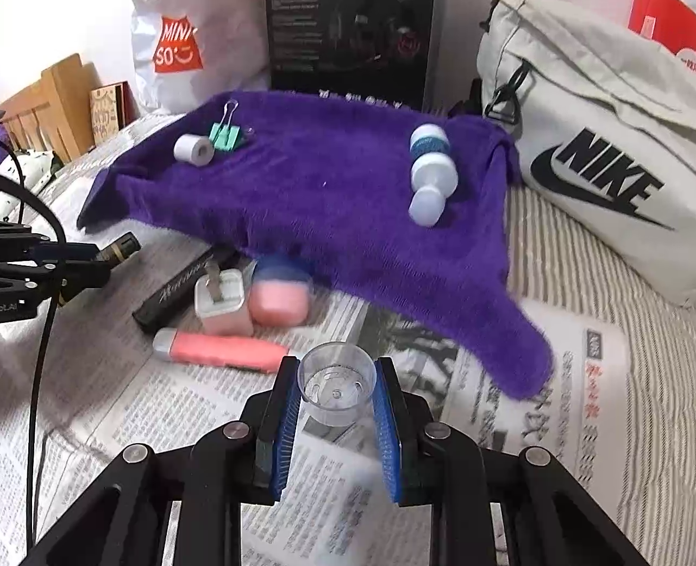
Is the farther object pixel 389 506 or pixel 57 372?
pixel 57 372

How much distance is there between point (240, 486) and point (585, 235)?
1.049ft

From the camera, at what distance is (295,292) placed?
17.8cm

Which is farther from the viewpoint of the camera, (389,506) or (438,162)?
(438,162)

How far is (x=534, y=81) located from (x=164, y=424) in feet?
1.182

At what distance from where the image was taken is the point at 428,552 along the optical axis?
104 millimetres

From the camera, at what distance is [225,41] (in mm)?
316

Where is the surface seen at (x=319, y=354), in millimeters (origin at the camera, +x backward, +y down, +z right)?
(-128, 28, -11)

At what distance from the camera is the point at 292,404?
0.094m

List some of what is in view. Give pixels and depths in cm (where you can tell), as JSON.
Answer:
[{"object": "pink highlighter", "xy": [220, 347], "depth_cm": 16.1}, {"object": "pink case", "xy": [278, 301], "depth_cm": 17.4}, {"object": "white charger", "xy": [220, 304], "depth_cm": 15.9}, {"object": "small clear plastic cup", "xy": [338, 385]}]

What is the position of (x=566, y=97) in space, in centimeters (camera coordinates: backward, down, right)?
(-20.2, -15.3, 18.3)

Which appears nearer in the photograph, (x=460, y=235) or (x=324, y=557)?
(x=324, y=557)

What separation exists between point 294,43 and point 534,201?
0.336 meters

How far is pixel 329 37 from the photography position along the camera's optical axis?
320mm

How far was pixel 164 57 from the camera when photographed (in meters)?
0.312

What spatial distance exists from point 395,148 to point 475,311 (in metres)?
0.209

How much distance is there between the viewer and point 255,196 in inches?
10.03

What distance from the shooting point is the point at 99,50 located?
51.2 cm
